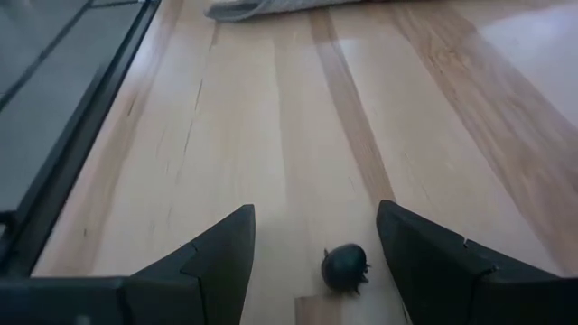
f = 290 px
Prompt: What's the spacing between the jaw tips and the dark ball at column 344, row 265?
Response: 22 mm from the fingertips.

